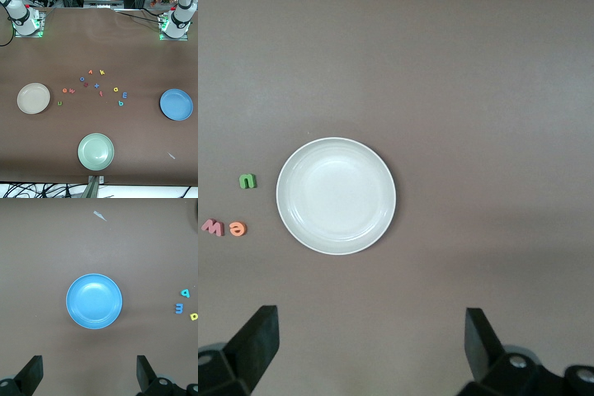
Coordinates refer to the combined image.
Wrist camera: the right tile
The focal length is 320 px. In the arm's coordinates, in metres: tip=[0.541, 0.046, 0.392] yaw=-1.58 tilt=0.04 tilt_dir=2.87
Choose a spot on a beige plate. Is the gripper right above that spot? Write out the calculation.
Beige plate: pixel (336, 196)
Going straight down, the gripper lands at: (389, 200)
Offset right in the image ≈ -0.092 m
Offset up in the image ≈ 0.007 m
Image right, in the arm's axes = (cos(yaw), sin(yaw)) = (cos(-1.58), sin(-1.58)) = (-0.009, -1.000)
Image up, in the arm's axes = (-sin(yaw), cos(yaw)) = (1.000, -0.009)
Move = offset right × image right + offset up × image up = -0.092 × (-0.009, -1.000) + 0.007 × (1.000, -0.009) = (0.008, 0.092) m
New position = tip + move = (0.541, 0.046) + (0.008, 0.092) = (0.549, 0.138) m
Length of the move = √(0.008² + 0.092²) = 0.092 m
Lined up (within 0.02 m)? 0.092 ≥ 0.02, so no
